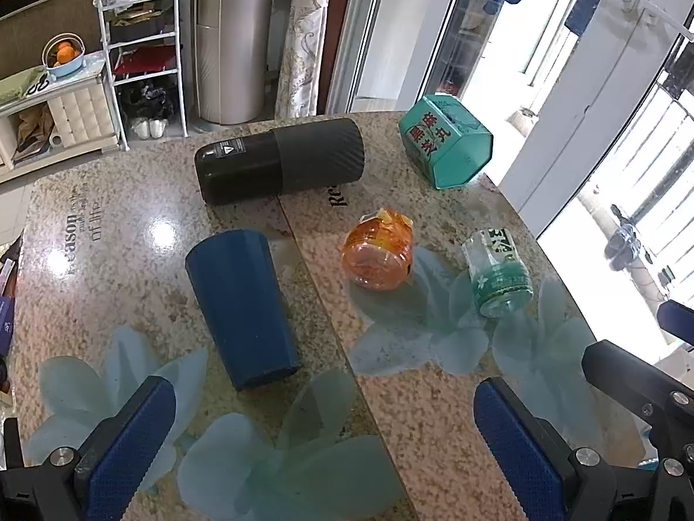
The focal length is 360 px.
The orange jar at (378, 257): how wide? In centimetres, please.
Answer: Close to 6.5 cm.
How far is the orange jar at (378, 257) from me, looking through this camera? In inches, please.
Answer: It's roughly 12.4 in from the lens.
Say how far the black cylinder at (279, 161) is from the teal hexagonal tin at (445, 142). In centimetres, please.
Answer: Somewhere around 20.2 cm.
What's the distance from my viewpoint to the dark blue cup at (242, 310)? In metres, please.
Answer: Somewhere near 0.260 m.
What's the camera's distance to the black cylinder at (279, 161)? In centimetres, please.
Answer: Somewhere near 35.1 cm.
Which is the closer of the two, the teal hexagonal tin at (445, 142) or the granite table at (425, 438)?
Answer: The granite table is in front.
